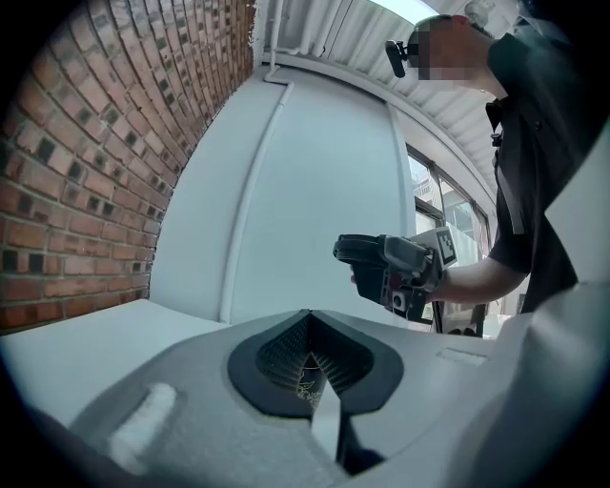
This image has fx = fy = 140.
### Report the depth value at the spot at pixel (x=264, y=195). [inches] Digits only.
24.6

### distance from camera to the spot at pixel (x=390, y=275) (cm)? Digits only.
19.8

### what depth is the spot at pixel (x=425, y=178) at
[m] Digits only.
1.376

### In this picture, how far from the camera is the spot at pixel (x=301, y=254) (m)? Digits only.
0.623

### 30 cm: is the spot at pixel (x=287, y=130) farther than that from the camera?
Yes.

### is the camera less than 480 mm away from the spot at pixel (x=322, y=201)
No.

